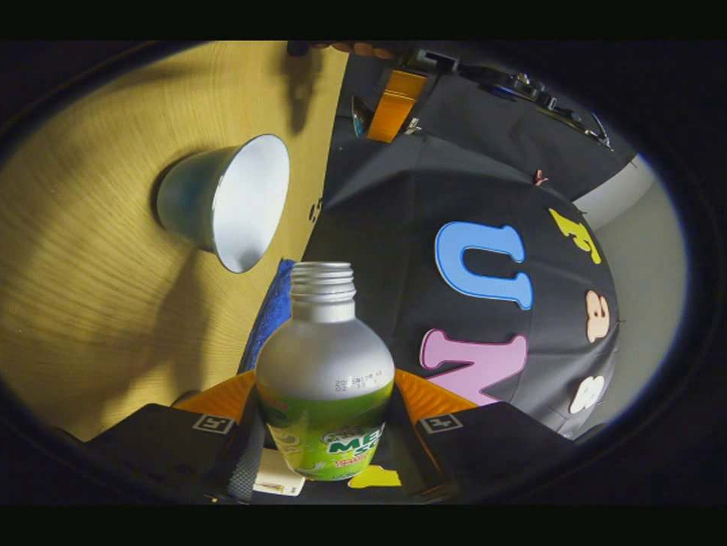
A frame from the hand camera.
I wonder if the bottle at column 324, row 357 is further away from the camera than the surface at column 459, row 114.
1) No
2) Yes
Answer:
1
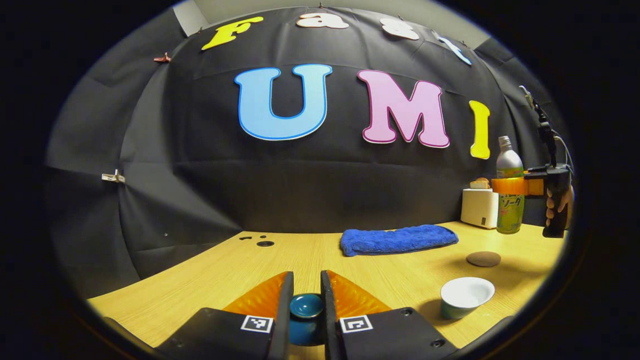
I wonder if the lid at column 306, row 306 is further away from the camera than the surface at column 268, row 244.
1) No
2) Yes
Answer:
1
